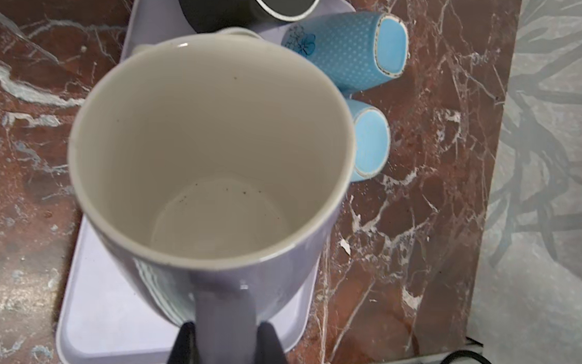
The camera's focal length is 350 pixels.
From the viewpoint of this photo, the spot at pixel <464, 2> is 0.616 m away.
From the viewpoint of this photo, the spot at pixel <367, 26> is 0.304 m away.
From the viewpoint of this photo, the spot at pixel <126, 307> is 0.289 m away.
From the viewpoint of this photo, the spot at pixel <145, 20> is 0.263 m away.
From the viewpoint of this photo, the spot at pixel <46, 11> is 0.217 m away.
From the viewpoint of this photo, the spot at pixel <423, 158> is 0.587 m away.
